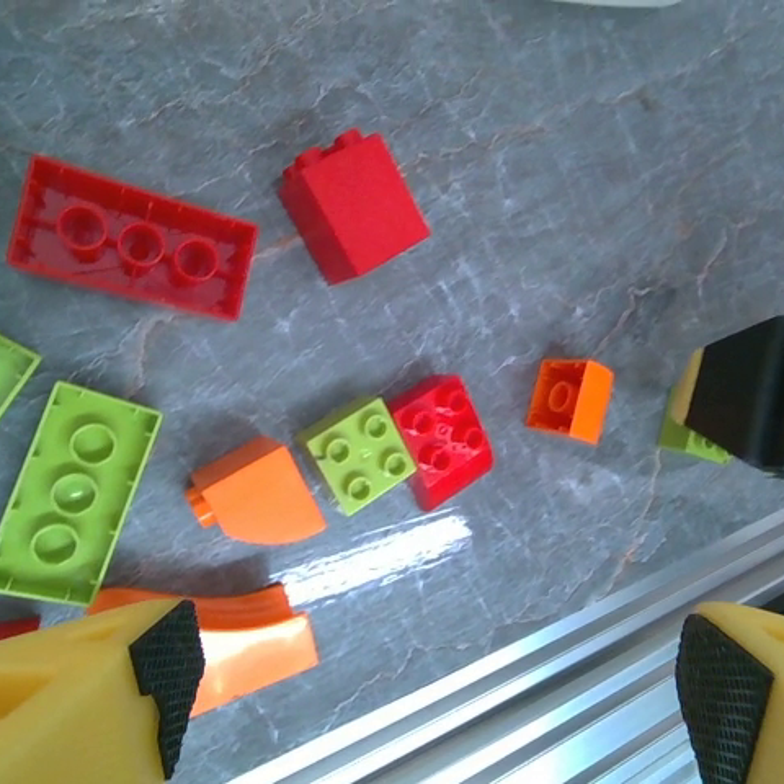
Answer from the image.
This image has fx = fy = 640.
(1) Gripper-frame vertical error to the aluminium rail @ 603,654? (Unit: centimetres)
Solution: 17.9 centimetres down
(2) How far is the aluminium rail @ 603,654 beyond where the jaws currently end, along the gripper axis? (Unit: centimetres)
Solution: 15.8 centimetres
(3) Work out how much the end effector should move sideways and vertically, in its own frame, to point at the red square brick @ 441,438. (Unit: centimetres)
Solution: 0.1 centimetres to the right and 5.0 centimetres down
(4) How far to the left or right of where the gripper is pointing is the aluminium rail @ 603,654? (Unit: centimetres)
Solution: 8.1 centimetres to the right
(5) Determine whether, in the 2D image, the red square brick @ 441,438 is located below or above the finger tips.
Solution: above
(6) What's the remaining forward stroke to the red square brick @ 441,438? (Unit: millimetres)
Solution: 144 millimetres
